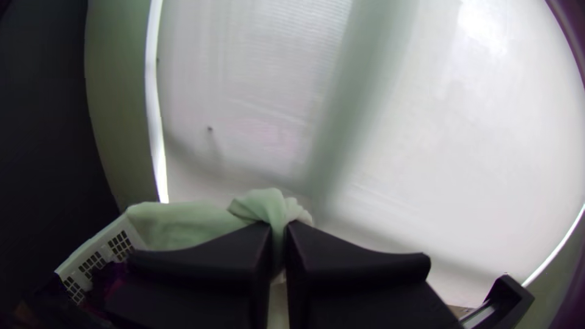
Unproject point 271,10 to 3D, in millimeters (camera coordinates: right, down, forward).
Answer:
(-12, -302, 319)

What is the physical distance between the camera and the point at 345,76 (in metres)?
0.347

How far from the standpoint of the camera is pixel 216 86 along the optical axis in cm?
44.2

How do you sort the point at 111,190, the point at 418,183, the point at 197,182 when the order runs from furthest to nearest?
1. the point at 111,190
2. the point at 197,182
3. the point at 418,183

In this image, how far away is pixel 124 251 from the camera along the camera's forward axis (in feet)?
1.780

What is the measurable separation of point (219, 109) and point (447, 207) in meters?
0.610

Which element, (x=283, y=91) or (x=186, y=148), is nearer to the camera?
(x=283, y=91)

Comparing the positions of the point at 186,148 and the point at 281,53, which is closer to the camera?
the point at 281,53

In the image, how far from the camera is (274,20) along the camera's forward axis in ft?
1.081

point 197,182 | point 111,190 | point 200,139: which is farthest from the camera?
point 111,190

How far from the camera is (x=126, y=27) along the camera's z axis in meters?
0.413

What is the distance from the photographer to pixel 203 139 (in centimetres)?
53.4

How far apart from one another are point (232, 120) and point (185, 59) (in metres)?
0.202

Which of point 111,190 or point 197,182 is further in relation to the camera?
point 111,190

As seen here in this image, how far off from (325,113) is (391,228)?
343 mm

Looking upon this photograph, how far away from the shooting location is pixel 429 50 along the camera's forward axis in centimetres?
26.0

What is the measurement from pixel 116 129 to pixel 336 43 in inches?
33.06

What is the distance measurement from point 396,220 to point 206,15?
662 mm

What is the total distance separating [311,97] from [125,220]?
646mm

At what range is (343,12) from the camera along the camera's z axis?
284mm

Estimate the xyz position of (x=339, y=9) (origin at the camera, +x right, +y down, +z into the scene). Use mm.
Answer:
(110, -283, 283)

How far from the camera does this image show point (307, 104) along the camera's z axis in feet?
1.312

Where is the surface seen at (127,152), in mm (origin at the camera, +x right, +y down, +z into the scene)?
(-617, -65, 700)
